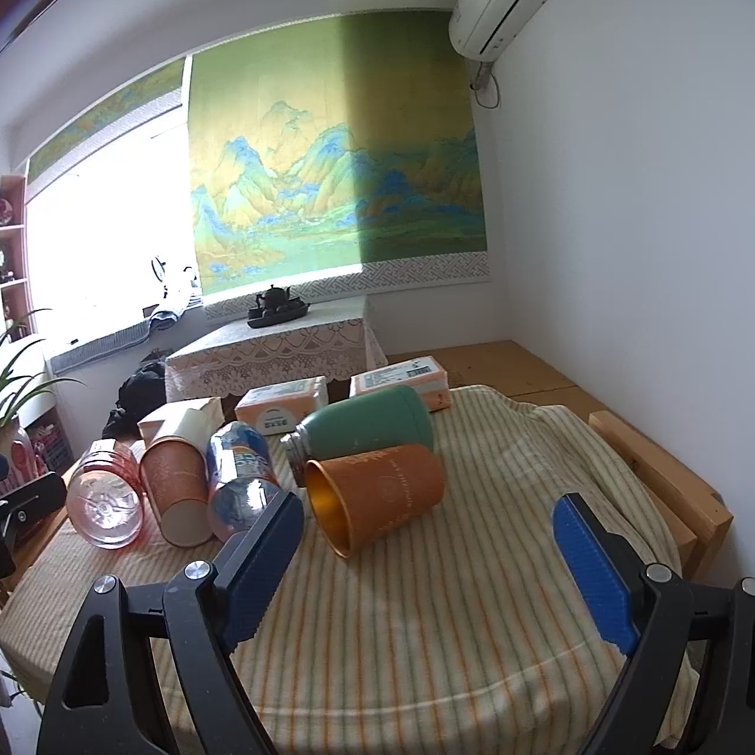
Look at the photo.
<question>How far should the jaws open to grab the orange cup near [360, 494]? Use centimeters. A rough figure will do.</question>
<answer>Approximately 6 centimetres.</answer>
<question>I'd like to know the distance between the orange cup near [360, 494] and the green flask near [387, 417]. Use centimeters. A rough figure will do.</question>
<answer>Around 9 centimetres, point to point.</answer>
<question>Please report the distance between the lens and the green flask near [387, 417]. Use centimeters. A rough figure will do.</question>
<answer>The camera is 30 centimetres from the green flask near [387, 417].</answer>
